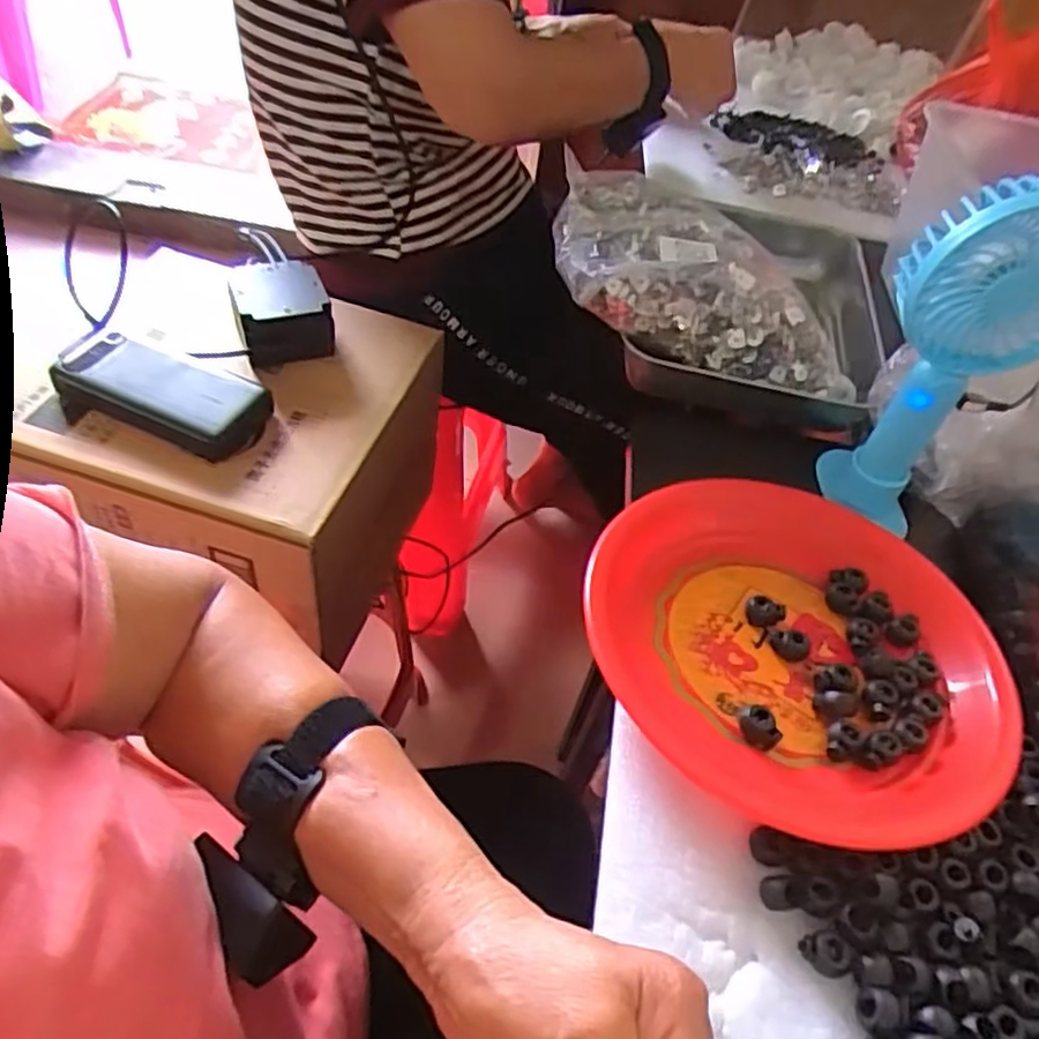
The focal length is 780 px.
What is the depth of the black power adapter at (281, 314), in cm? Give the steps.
Endpoints: (273, 262), (294, 362)
Real span: about 8.7 cm
Apparent span = sqrt((294 - 273)^2 + (362 - 262)^2) = 102 px
Distance = focal length * real span / apparent span = 780 * 8.7 / 102 = 66.5 cm
